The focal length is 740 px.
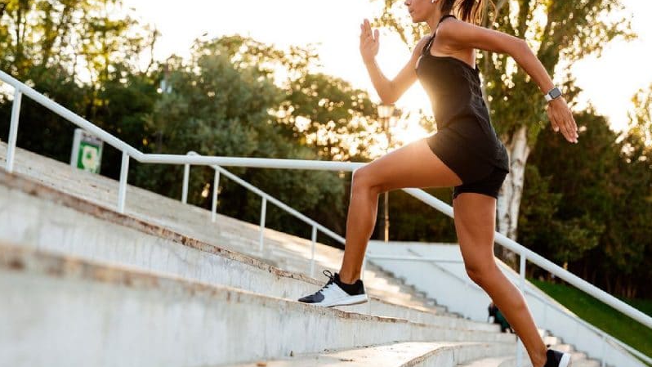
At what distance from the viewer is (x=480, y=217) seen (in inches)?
126

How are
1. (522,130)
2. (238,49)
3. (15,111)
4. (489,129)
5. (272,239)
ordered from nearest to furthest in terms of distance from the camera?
1. (489,129)
2. (15,111)
3. (272,239)
4. (522,130)
5. (238,49)

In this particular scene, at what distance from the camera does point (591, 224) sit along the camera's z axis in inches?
1186

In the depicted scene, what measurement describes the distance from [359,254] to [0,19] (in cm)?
2851

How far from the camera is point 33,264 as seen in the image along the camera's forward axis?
1136 millimetres

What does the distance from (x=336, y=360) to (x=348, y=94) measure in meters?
32.3

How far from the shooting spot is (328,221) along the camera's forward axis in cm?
2985

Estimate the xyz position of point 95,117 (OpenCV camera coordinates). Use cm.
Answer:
(-833, -239, 2656)

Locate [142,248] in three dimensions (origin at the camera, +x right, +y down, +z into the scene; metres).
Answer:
(-0.60, 0.21, 2.41)

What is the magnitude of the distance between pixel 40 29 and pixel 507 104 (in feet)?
63.3

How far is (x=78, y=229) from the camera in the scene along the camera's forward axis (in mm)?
2013

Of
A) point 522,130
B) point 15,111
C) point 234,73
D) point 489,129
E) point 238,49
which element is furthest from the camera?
point 238,49

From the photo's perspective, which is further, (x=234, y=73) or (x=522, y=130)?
(x=234, y=73)

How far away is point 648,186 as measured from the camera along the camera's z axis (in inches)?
1348

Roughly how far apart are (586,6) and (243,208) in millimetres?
12239

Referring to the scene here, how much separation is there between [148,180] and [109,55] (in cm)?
940

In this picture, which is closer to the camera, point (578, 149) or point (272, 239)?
point (272, 239)

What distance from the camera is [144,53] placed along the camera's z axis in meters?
30.6

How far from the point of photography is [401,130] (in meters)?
27.2

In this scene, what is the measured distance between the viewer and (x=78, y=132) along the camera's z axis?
17.6 meters

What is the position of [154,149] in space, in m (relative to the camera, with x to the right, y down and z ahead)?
(-5.76, -1.15, 24.70)

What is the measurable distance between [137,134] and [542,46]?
1432cm
